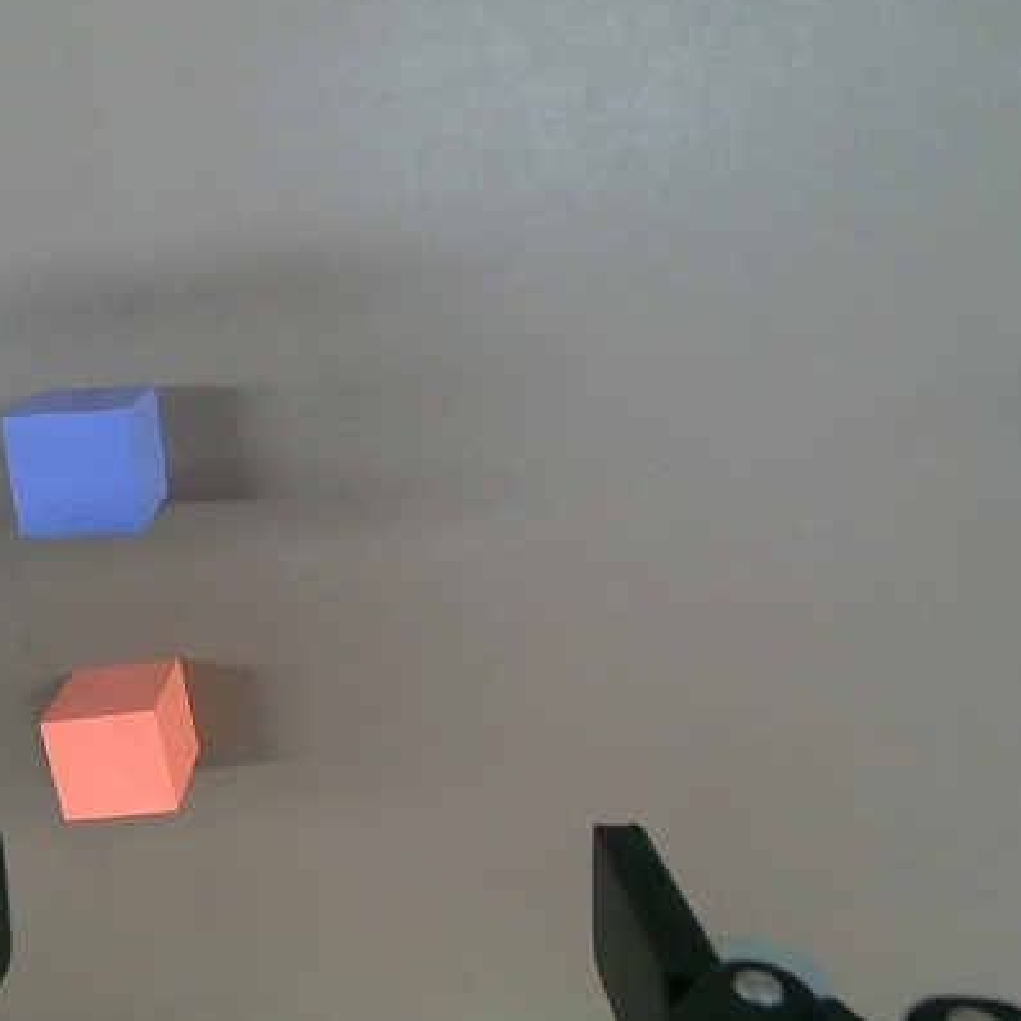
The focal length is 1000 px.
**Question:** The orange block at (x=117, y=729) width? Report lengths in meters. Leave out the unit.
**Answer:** 0.079

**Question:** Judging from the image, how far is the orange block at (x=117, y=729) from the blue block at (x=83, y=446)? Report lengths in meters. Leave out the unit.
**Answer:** 0.153

